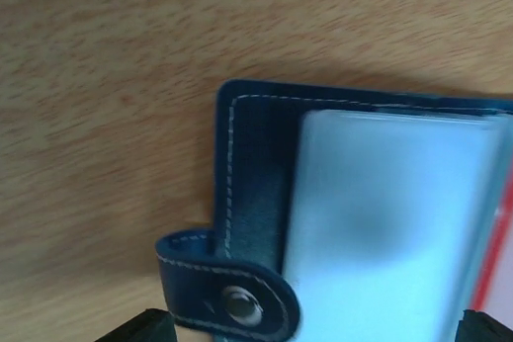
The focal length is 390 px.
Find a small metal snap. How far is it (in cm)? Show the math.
Position in the image: (242, 306)
Edges: (224, 289), (258, 322)
Size in the image = √((258 - 224)² + (322 - 289)²) = 47 px
Physical size ≈ 1.1 cm
Depth = focal length × physical size / size in the image = 390 × 1.1 / 47 = 9.1 cm
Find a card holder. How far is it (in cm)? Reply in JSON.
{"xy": [260, 114], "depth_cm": 9.3}
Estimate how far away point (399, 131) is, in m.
0.097
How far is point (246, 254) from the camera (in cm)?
10.4
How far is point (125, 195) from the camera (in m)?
0.099
